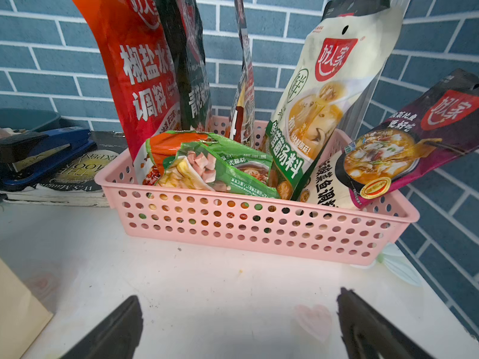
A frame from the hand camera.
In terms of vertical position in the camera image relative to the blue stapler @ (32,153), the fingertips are further down.
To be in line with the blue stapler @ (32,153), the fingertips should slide 30 cm to the left.
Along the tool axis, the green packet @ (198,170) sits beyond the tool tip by 11 cm.
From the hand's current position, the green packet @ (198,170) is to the left.
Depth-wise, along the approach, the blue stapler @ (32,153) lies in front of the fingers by 22 cm.
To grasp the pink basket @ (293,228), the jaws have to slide right.
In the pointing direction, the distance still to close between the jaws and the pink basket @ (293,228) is 12 cm.
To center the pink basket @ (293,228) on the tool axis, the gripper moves 6 cm to the right and 5 cm down.
